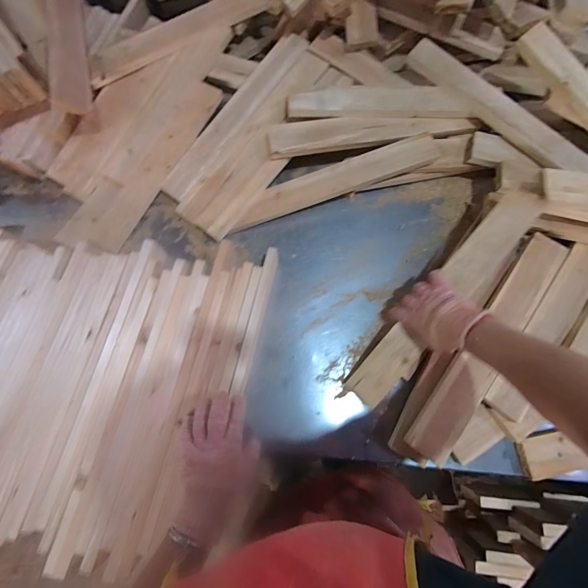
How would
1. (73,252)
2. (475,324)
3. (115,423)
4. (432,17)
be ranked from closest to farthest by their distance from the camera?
(475,324), (115,423), (73,252), (432,17)

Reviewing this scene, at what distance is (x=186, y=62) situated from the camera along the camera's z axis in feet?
2.310

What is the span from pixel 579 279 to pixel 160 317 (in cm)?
84.2

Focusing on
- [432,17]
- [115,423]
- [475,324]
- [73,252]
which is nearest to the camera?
[475,324]

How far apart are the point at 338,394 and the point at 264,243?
0.365 meters

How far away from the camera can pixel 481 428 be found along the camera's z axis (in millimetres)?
525

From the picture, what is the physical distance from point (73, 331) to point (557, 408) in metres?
0.737

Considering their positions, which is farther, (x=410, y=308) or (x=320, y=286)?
(x=320, y=286)

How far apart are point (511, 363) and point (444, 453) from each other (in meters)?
0.244

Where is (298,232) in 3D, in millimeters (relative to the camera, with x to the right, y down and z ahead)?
(10, -143, 652)

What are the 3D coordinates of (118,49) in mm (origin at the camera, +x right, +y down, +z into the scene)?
(-447, -621, 713)

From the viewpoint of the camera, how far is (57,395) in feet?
1.651

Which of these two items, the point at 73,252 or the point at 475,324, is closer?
the point at 475,324

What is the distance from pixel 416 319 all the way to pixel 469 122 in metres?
0.510

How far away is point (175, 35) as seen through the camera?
0.706 meters

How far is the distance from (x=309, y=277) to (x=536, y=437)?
0.529m

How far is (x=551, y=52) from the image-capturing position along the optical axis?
0.593m

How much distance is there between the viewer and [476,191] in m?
0.697

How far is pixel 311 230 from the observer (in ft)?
2.150

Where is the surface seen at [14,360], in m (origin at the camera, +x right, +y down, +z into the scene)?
(-0.521, 0.123, 0.522)

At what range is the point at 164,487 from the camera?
0.460 m

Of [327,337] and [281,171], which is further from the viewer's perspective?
[281,171]

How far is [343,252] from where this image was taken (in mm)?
648
